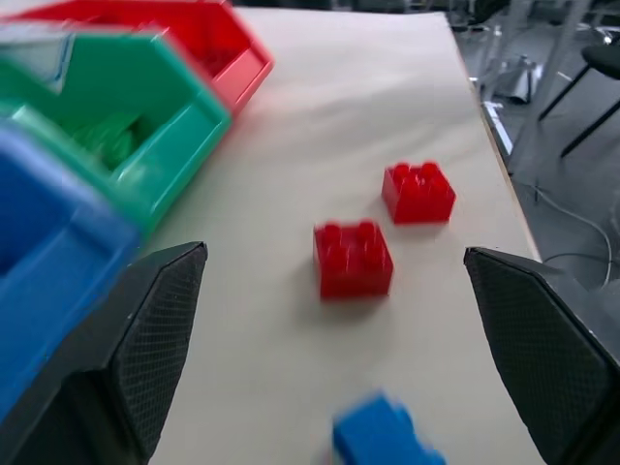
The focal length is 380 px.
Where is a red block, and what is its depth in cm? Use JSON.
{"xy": [354, 263], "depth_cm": 17.1}
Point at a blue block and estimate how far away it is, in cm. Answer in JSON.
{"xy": [373, 435], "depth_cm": 11.5}
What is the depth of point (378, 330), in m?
0.163
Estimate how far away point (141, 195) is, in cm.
17.1
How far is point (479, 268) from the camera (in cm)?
9.8
